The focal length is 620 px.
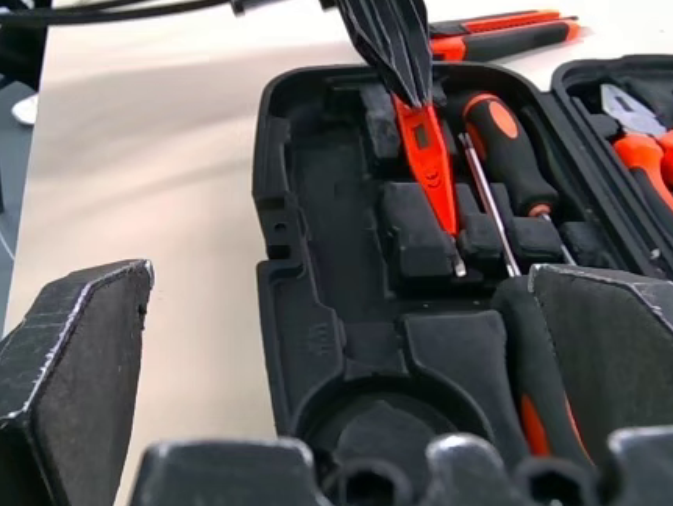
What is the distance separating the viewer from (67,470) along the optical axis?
61 mm

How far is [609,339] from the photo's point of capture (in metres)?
0.081

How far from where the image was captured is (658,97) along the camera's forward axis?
31.4cm

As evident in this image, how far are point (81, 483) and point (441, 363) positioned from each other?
148 millimetres

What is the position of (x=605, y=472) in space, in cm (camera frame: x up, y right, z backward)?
(-1.9, 2.4, -5.5)

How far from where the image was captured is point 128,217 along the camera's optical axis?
0.282 m

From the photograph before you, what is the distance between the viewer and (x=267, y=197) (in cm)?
24.3

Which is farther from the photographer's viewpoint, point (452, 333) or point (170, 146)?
point (170, 146)

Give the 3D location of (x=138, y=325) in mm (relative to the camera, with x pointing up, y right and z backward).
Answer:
(-11, -31, -95)

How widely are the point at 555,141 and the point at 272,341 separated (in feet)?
0.541

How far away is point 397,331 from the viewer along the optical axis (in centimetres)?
21.4

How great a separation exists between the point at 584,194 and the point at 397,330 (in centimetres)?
10.6

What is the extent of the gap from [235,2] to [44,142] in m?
0.128

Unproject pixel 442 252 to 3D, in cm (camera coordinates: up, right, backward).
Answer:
(0.0, 4.1, -24.1)

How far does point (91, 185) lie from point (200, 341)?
11.3 centimetres

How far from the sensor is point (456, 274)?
238 millimetres

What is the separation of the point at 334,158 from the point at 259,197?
0.213ft

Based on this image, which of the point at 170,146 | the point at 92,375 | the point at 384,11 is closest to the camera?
the point at 92,375

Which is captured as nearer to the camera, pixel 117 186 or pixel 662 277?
pixel 662 277

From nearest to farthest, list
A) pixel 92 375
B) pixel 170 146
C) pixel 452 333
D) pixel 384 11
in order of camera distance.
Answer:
pixel 92 375 < pixel 452 333 < pixel 384 11 < pixel 170 146

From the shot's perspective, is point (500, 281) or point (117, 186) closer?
point (500, 281)

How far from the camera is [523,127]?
306mm

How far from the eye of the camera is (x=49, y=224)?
27.7 cm
